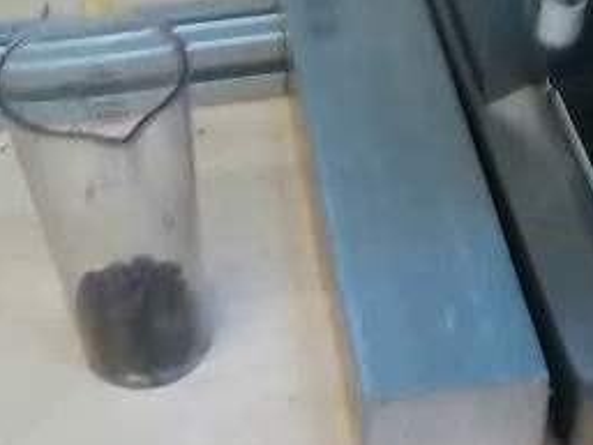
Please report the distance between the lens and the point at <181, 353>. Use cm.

43.0 centimetres

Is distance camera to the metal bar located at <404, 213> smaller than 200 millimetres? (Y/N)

N

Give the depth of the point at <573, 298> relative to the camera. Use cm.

38.6 centimetres

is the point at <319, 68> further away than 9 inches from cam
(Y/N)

Y

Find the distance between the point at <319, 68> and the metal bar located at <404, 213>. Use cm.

7.3 centimetres

